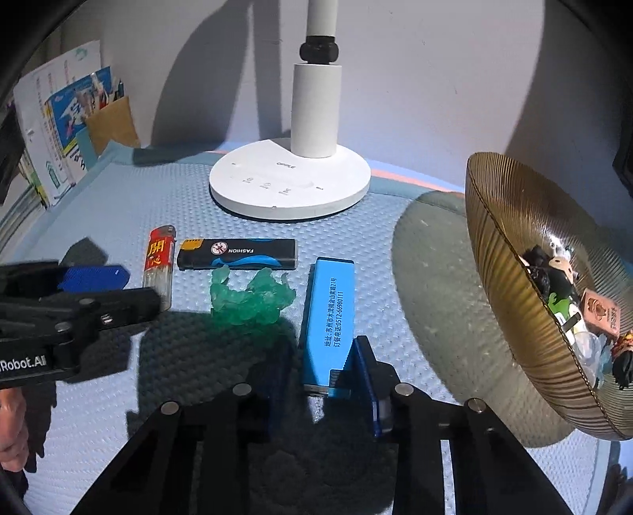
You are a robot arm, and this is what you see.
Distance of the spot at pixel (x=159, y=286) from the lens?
135 mm.

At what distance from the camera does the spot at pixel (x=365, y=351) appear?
105 mm.

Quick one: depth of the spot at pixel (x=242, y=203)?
173 mm.

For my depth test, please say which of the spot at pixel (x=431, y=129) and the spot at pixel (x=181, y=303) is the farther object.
The spot at pixel (x=431, y=129).

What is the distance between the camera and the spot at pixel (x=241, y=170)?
205 mm.

